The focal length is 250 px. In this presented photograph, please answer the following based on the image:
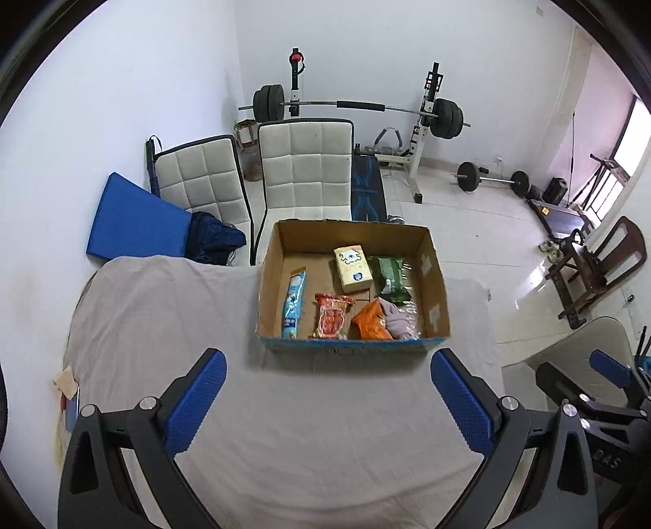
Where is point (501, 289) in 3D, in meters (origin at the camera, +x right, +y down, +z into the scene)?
(1.141, 0.084, 1.347)

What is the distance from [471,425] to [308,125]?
38.92 inches

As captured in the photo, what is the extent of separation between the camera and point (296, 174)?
38.30 inches

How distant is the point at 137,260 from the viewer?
53.7 cm

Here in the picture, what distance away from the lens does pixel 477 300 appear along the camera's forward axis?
20.32 inches

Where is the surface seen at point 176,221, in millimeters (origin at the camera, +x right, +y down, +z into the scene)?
(-582, -211, 820)

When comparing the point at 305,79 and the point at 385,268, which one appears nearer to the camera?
the point at 385,268

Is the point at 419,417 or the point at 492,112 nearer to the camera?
the point at 419,417

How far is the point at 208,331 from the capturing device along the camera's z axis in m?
0.463

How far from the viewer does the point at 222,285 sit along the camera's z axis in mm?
522

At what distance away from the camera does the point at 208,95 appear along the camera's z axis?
41.01 inches

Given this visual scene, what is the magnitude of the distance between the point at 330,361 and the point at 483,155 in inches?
95.56

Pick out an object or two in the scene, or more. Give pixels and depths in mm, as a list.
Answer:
- yellow tissue pack [353, 269]: 496 mm
- lilac cloth [397, 320]: 441 mm
- long blue packet [294, 301]: 478 mm
- green bag [391, 274]: 487 mm
- red snack bag [332, 318]: 457 mm
- barbell rack [358, 106]: 1355 mm

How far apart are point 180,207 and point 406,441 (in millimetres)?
1102

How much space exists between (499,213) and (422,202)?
0.785m

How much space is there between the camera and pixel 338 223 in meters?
0.488

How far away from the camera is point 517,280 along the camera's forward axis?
54.54 inches

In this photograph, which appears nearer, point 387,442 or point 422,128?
point 387,442
